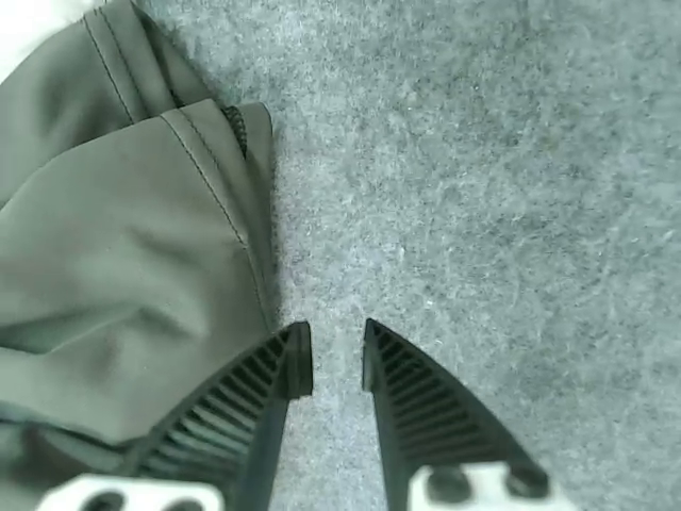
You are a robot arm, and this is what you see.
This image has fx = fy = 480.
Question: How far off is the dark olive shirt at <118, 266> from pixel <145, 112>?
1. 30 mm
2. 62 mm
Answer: 2. 62 mm

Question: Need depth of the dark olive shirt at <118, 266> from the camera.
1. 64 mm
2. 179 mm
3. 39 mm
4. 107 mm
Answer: 2. 179 mm

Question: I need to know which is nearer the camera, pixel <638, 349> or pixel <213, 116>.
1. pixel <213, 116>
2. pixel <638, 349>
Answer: 1. pixel <213, 116>

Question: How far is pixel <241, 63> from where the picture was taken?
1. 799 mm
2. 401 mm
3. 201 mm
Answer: 3. 201 mm

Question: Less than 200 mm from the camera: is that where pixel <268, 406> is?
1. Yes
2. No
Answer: 1. Yes

